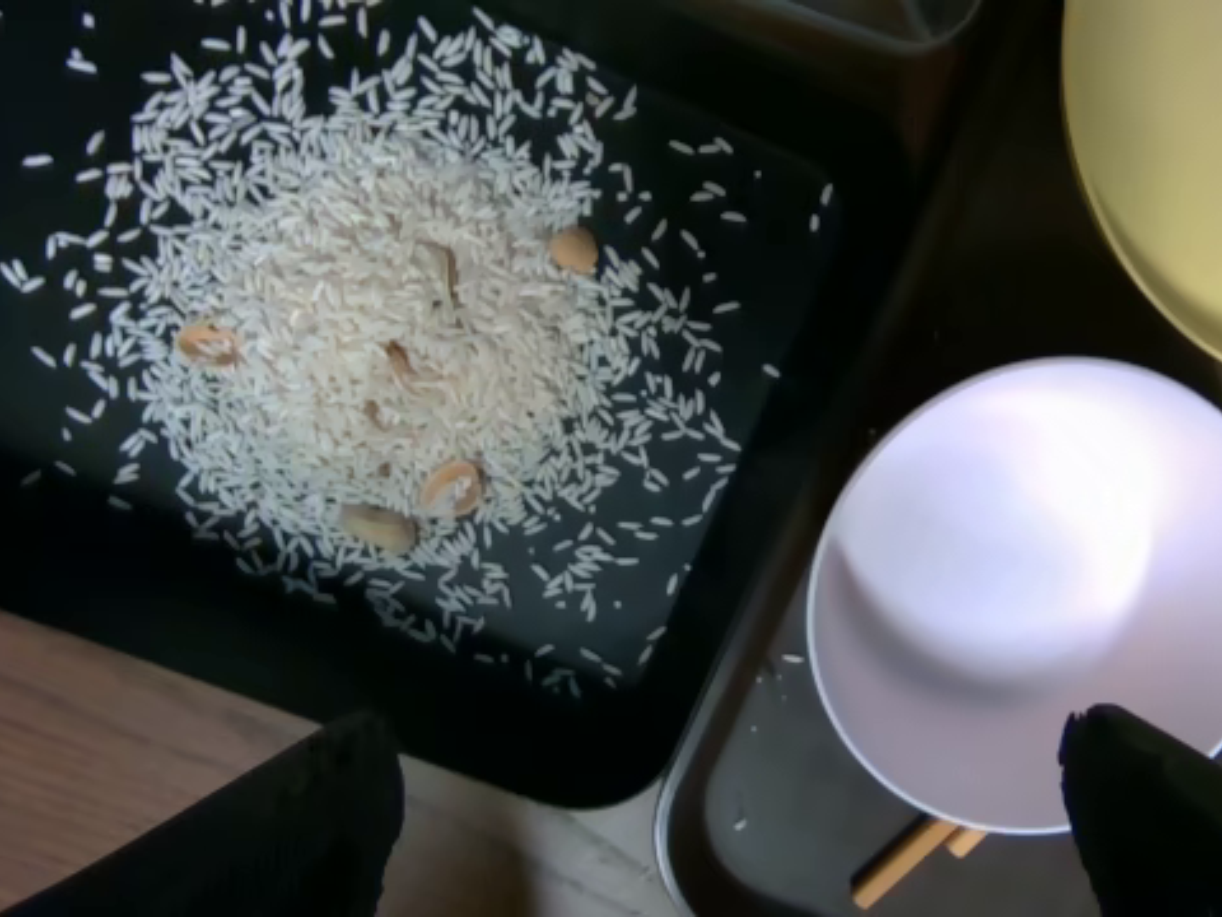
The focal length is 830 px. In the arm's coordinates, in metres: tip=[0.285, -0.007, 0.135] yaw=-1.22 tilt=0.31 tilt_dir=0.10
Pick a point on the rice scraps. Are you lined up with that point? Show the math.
Rice scraps: pixel (390, 332)
Spot straight below the gripper: (683, 502)
Error right in the picture: about -0.076 m
Error up in the picture: about 0.048 m
Picture right, in the arm's axes = (cos(yaw), sin(yaw)) = (cos(-1.22), sin(-1.22)) = (0.344, -0.939)
Picture up, in the arm's axes = (-sin(yaw), cos(yaw)) = (0.939, 0.344)
Move = error right * picture right + error up * picture up = -0.076 * (0.344, -0.939) + 0.048 * (0.939, 0.344) = (0.019, 0.088) m
New position = tip + move = (0.285, -0.007) + (0.019, 0.088) = (0.304, 0.081) m
Distance to move = sqrt(0.019^2 + 0.088^2) = 0.090 m
Lined up (within 0.02 m)? 0.090 >= 0.02, so no
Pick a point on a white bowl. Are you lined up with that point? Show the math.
White bowl: pixel (1055, 587)
Spot straight below the gripper: (683, 502)
Error right in the picture: about 0.110 m
Error up in the picture: about -0.025 m
Picture right, in the arm's axes = (cos(yaw), sin(yaw)) = (cos(-1.22), sin(-1.22)) = (0.344, -0.939)
Picture up, in the arm's axes = (-sin(yaw), cos(yaw)) = (0.939, 0.344)
Move = error right * picture right + error up * picture up = 0.110 * (0.344, -0.939) + (-0.025) * (0.939, 0.344) = (0.014, -0.112) m
New position = tip + move = (0.285, -0.007) + (0.014, -0.112) = (0.299, -0.119) m
Distance to move = sqrt(0.014^2 + (-0.112)^2) = 0.113 m
Lined up (within 0.02 m)? 0.113 >= 0.02, so no
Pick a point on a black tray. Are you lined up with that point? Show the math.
Black tray: pixel (59, 551)
Spot straight below the gripper: (683, 502)
Error right in the picture: about -0.167 m
Error up in the picture: about -0.010 m
Picture right, in the arm's axes = (cos(yaw), sin(yaw)) = (cos(-1.22), sin(-1.22)) = (0.344, -0.939)
Picture up, in the arm's axes = (-sin(yaw), cos(yaw)) = (0.939, 0.344)
Move = error right * picture right + error up * picture up = -0.167 * (0.344, -0.939) + (-0.010) * (0.939, 0.344) = (-0.067, 0.153) m
New position = tip + move = (0.285, -0.007) + (-0.067, 0.153) = (0.218, 0.146) m
Distance to move = sqrt((-0.067)^2 + 0.153^2) = 0.167 m
Lined up (within 0.02 m)? 0.167 >= 0.02, so no
